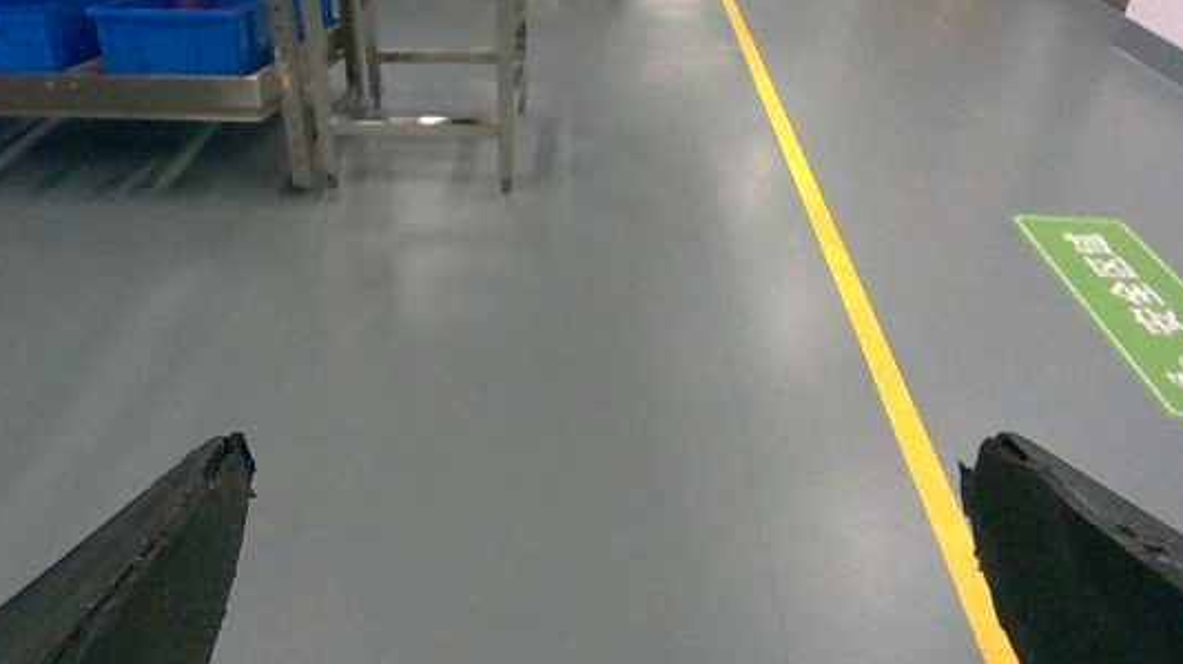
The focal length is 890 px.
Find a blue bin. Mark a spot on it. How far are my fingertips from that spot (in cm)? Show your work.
Where the fingertips would meet: at (599, 463), depth: about 10.1 cm
Blue bin: at (207, 25), depth: about 203.4 cm
Forward = object depth - fingertip depth = 203.4 - 10.1 = 193.3 cm
Right of the fingertips: about -72.6 cm
Down from the fingertips: about -56.6 cm
Distance = sqrt(forward^2 + right^2 + down^2) = sqrt(193.3^2 + (-72.6)^2 + (-56.6)^2) = 214.1 cm
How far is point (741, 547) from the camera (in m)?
1.355
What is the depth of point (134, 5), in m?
2.246
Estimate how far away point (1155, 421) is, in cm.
160.5
